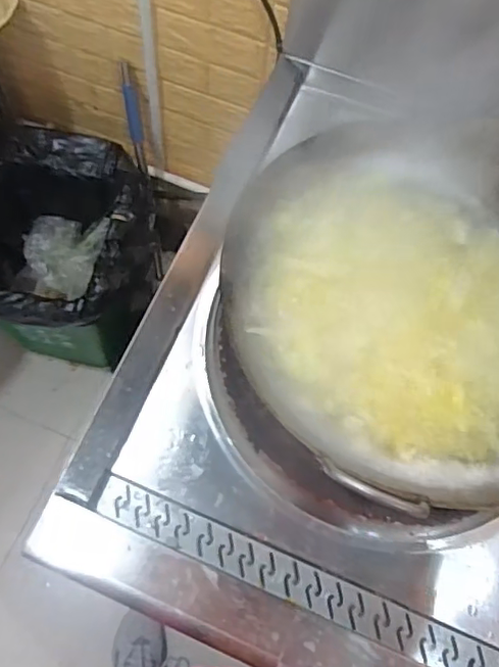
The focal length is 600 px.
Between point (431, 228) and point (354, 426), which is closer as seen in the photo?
point (354, 426)

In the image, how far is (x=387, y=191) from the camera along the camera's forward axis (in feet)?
2.252

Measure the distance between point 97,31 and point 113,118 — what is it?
0.749 ft

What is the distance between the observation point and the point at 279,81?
32.96 inches

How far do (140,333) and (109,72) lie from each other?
2.040 feet

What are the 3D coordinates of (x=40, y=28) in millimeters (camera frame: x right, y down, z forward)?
(-375, -543, 1058)

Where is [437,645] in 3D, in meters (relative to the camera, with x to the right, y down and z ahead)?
(0.192, 0.323, 0.629)

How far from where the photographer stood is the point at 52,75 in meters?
1.140

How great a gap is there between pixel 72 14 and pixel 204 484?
2.602 ft

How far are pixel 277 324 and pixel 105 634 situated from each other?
90.4cm

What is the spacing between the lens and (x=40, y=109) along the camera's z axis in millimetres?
1182

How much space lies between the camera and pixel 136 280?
42.45 inches

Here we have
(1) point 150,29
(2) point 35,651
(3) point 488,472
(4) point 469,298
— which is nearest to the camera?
(3) point 488,472

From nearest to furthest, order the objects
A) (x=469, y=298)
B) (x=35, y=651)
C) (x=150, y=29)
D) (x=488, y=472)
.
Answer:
(x=488, y=472), (x=469, y=298), (x=150, y=29), (x=35, y=651)

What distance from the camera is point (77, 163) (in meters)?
1.136

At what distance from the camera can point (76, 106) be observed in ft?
3.927

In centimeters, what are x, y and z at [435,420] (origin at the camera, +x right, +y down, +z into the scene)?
(17.5, 8.3, 58.2)

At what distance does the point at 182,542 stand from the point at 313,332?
26.8 centimetres

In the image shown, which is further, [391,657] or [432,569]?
[432,569]

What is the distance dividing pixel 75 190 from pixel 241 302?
72.5 cm

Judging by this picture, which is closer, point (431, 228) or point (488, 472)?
point (488, 472)

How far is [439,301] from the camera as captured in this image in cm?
63.1

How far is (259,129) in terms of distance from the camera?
805 mm
